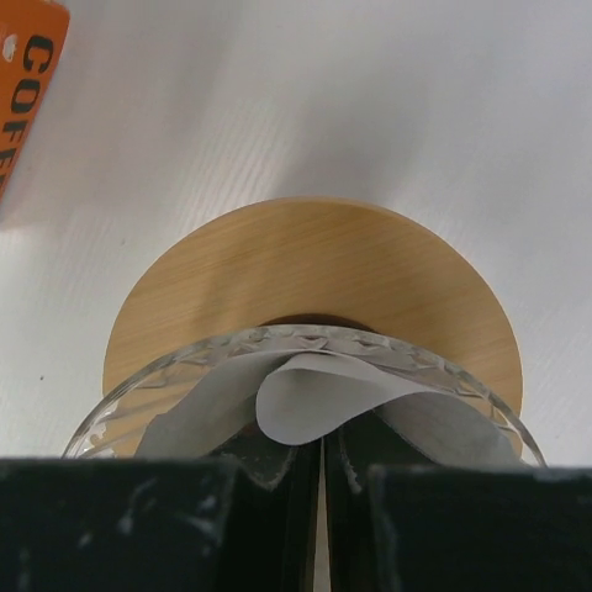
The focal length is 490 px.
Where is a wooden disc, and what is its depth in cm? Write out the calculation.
Location: (292, 255)
Edges: (131, 291), (501, 308)
Apparent size = √((501 − 131)² + (308 − 291)²) = 370 px
Physical size ≈ 9.8 cm
Depth = focal length × physical size ÷ apparent size = 490 × 9.8 ÷ 370 = 13.0 cm
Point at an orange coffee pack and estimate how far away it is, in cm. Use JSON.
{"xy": [3, 43], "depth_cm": 19.0}
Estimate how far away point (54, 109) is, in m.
0.24
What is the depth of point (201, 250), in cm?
12.4
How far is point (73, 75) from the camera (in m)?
0.24
